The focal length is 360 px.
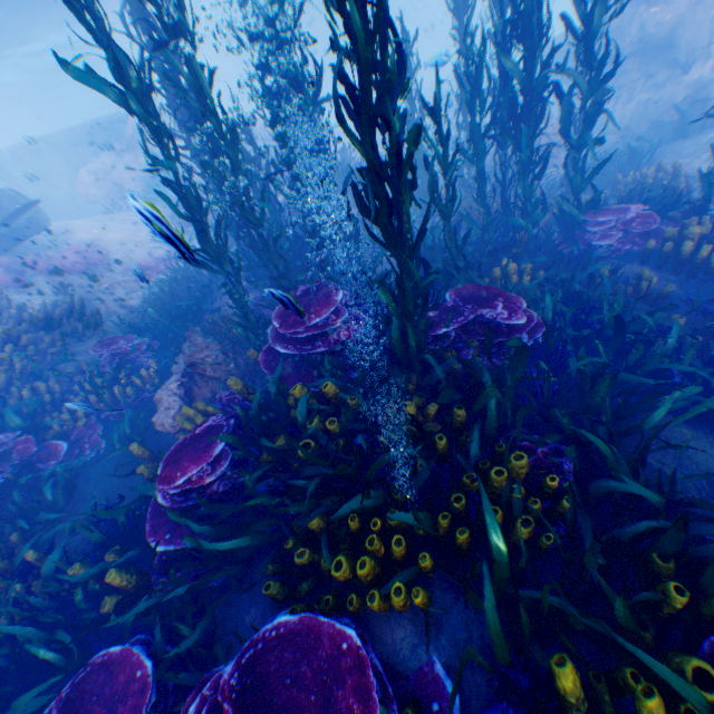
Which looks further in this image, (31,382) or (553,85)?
(31,382)

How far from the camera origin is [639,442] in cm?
359

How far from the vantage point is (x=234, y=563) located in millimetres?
3936

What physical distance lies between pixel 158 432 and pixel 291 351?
3769mm

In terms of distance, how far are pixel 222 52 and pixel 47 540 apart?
74.2 meters

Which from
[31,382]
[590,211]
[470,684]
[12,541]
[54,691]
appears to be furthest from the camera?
[31,382]

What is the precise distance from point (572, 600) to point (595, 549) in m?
0.46

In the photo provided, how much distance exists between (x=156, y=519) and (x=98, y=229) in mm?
18273

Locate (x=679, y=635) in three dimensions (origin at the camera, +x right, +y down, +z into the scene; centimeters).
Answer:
(216, 187, 239)

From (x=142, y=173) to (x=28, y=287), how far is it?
1367 centimetres

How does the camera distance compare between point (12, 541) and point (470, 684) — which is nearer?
point (470, 684)

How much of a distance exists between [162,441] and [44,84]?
58.1 metres

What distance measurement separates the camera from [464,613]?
2887 millimetres

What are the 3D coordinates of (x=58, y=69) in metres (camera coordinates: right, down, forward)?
(-31.32, -30.15, 37.47)

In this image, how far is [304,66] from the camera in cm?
542

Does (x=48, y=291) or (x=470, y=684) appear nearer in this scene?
(x=470, y=684)

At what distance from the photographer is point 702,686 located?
208 centimetres

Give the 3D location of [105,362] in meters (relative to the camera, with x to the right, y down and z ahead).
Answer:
(-5.80, 0.12, 8.23)

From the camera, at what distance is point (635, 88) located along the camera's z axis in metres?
13.5

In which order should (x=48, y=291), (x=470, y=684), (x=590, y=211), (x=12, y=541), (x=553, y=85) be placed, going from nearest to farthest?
1. (x=470, y=684)
2. (x=12, y=541)
3. (x=553, y=85)
4. (x=590, y=211)
5. (x=48, y=291)

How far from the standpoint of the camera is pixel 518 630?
8.64 feet

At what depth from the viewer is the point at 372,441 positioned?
364cm

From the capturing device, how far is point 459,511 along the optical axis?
2.83 metres
